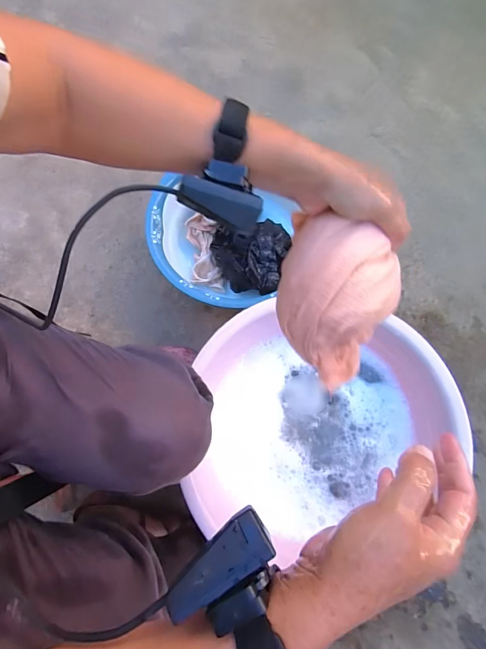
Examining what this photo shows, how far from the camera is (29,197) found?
941 mm

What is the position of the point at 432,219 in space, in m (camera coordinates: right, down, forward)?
(0.469, -0.260, 0.859)

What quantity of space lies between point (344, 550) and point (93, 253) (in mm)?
835

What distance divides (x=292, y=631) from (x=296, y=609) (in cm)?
1.0

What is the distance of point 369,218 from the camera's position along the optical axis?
12.42 inches

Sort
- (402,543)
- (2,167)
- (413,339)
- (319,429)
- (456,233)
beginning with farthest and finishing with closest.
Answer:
(2,167), (456,233), (319,429), (413,339), (402,543)

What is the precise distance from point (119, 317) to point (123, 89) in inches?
24.02

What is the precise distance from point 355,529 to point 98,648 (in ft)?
0.590

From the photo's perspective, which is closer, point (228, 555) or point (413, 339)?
point (228, 555)

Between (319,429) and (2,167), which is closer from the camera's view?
(319,429)

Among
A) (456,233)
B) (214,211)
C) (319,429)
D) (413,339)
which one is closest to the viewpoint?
(214,211)

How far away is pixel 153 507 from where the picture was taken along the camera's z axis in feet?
2.322

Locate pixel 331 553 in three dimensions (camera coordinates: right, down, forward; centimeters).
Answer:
(5.5, 14.2, 21.7)

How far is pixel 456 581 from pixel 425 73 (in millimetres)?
1236

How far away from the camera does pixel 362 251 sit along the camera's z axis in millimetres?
312

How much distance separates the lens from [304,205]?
1.090 feet

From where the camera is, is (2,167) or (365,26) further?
(365,26)

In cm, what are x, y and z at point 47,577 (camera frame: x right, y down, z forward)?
(-16.7, 21.6, 30.0)

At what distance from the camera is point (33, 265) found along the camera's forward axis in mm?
862

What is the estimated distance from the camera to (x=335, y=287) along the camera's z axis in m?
0.314

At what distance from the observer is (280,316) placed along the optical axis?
37.6cm

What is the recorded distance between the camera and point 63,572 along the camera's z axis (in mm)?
312

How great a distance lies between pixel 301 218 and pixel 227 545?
300 millimetres
